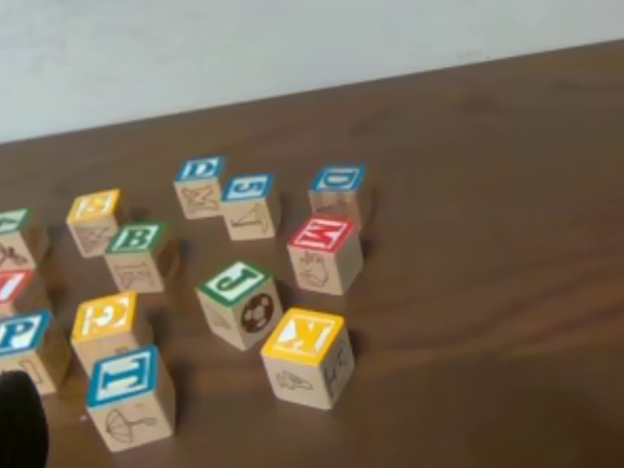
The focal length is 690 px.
Which edge of the image, right or left, should be trimmed inward to remove the yellow-faced cube @ (93, 216) while keeping the block @ (308, 351)?
left
If the block @ (308, 351) and the yellow-faced cube @ (93, 216) were packed into a tray keeping their left-to-right order from the photo, which end would the block @ (308, 351) go in, left or right?
right
